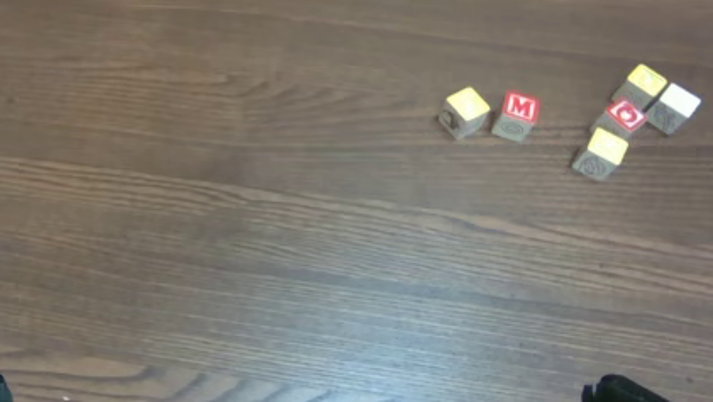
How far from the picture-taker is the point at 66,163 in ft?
1.487

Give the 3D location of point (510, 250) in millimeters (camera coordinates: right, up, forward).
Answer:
(128, -42, 481)

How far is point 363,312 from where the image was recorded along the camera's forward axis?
1.421ft

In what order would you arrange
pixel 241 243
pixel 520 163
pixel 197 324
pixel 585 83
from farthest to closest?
pixel 585 83
pixel 520 163
pixel 241 243
pixel 197 324

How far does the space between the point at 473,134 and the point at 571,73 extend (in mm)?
141

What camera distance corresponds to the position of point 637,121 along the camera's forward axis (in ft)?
1.750

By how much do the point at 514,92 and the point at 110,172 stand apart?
0.371m

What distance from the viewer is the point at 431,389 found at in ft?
1.357

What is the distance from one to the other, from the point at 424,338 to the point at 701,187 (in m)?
0.312

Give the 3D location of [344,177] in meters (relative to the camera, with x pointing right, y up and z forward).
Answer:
(-0.012, 0.021, 0.490)

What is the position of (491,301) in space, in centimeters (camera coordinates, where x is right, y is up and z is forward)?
(10.7, -8.0, 45.6)

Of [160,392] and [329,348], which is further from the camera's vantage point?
[329,348]

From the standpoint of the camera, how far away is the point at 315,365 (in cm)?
40.7

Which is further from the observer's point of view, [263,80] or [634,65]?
[634,65]

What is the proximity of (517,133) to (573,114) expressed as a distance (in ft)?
0.249

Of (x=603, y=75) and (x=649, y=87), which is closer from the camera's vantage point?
(x=649, y=87)

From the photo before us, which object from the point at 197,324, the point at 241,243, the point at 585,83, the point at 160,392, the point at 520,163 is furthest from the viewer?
the point at 585,83

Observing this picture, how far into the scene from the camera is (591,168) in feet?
1.721

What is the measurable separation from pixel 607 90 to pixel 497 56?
0.114 m

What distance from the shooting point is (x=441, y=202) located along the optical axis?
1.618 feet

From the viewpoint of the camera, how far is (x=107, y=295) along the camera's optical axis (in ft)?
1.330

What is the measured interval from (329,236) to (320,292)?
50 millimetres

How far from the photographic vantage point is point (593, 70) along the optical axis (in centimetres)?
60.0
